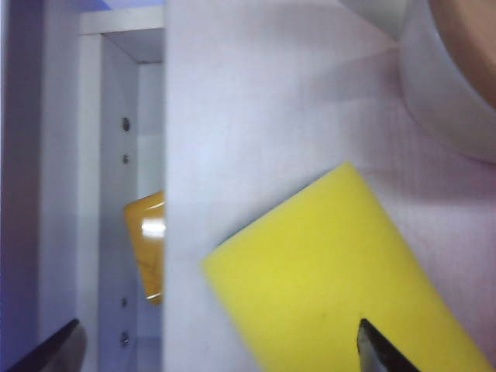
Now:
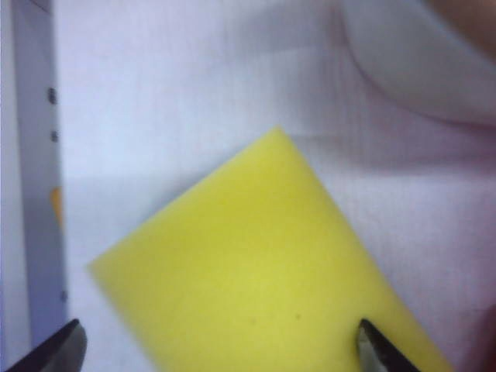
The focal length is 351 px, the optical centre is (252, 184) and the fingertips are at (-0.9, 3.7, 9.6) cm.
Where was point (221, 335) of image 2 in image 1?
[300, 324]
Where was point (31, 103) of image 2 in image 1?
[110, 131]
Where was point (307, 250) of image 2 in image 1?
[372, 260]
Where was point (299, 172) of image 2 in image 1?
[367, 198]
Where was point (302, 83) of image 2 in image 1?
[363, 126]
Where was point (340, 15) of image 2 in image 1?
[397, 75]
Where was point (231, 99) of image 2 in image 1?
[303, 138]
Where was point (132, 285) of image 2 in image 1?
[232, 280]
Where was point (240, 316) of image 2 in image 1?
[316, 309]
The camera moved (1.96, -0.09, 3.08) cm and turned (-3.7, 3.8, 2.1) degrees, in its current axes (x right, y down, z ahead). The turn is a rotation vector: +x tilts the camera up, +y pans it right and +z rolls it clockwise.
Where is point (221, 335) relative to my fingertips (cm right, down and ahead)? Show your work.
Match in image 1: (300, 324)
Lens distortion: small
With the camera's turn undone = (300, 324) rotated by (3.7, -3.8, -2.1) degrees = (280, 296)
Disparity in x = 280 - 221 = 59 px
Pixels from centre = 280 - 252 = 28 px
Depth = (focal length × move right - pixels from centre × move ahead) / disparity = (351 × 1.96 - 28 × 3.08) / 59 = (687.96 - 86.24) / 59 = 601.72 / 59 = 10.2 cm
Right of the camera = (x - centre x) × depth / focal length = (221 - 252) × 10.2 / 351 = -0.9 cm
Down from the camera = (y - centre y) × depth / focal length = (335 - 184) × 10.2 / 351 = 4.4 cm
From the fingertips = (right, down, depth) - fingertips = (-0.9, 4.4, 10.2) - (-0.9, 3.7, 9.6) = (0.0, 0.7, 0.6) cm
Between the fingers? yes
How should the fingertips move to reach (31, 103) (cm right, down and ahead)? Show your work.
Match in image 1: (110, 131)
Lens distortion: small
With the camera's turn undone = (110, 131) rotated by (3.7, -3.8, -2.1) degrees = (78, 112)
Disparity in x = 78 - 31 = 47 px
Pixels from centre = 78 - 252 = -174 px
Depth = (focal length × move right - pixels from centre × move ahead) / disparity = (351 × 1.96 - (-174) × 3.08) / 47 = (687.96 - (-535.92)) / 47 = 1223.88 / 47 = 26.0 cm
Right of the camera ≈ -16.2 cm
Down from the camera ≈ -6.0 cm
From the fingertips = (right, down, depth) - fingertips = (-16.2, -6.0, 26.0) - (-0.9, 3.7, 9.6) = (-15.3, -9.7, 16.4) cm
Between the fingers? no
